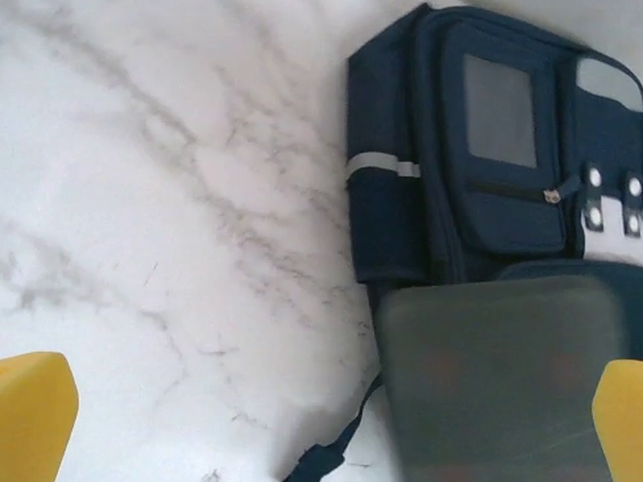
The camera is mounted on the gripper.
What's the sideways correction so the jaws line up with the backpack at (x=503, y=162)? Looks like 12.8cm to the right.
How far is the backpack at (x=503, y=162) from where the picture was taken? Somewhere near 39.4cm.
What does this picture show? A navy blue backpack lies on a white marble-patterned surface, with a blurry dark grey-green object with rounded corners in front of it and yellow gripper fingers at the photo's edges.
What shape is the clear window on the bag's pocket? Roughly rectangular
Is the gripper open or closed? Open
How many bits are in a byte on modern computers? Eight bits
